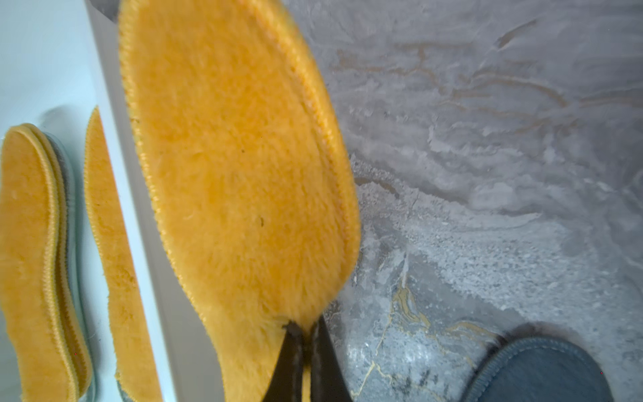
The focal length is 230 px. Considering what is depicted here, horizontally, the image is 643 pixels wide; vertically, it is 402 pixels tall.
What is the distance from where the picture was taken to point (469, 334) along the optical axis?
5.73 inches

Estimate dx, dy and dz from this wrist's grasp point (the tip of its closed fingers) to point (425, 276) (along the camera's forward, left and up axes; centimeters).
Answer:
(5.6, -7.9, 0.1)

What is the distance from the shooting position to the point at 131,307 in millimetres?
171

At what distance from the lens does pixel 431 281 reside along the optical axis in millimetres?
151

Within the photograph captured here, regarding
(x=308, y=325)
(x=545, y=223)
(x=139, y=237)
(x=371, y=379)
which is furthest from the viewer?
(x=371, y=379)

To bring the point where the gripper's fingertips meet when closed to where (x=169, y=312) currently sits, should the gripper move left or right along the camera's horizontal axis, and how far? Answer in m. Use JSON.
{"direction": "left", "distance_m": 0.073}

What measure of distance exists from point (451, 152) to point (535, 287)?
9.1 centimetres

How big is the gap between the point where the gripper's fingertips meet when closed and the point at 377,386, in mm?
108

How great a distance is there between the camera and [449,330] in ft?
0.49

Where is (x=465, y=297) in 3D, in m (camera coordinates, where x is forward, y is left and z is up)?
(0.146, -0.102, -0.060)

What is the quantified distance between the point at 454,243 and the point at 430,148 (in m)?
0.06

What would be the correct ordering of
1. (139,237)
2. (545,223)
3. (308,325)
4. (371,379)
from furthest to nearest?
(371,379) → (545,223) → (139,237) → (308,325)

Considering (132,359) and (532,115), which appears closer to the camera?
(532,115)

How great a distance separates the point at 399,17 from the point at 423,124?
0.236ft

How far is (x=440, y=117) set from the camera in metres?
0.15

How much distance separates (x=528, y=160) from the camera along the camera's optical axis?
0.453 feet

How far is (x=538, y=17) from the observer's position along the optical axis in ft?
0.45

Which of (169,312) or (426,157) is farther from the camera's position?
(426,157)

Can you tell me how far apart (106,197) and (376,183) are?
0.703ft

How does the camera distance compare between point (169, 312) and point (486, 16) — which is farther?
point (486, 16)

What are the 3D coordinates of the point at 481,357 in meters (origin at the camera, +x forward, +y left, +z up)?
(0.144, -0.111, -0.095)

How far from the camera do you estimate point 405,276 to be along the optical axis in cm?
15.5

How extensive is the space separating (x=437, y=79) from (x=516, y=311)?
0.481 ft

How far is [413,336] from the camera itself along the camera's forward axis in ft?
0.50

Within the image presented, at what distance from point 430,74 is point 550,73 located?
6.7 cm

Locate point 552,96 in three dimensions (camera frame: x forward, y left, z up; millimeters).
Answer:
(136, -148, 57)

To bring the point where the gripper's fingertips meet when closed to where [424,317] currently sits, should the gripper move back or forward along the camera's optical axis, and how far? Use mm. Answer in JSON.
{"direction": "forward", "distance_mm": 56}
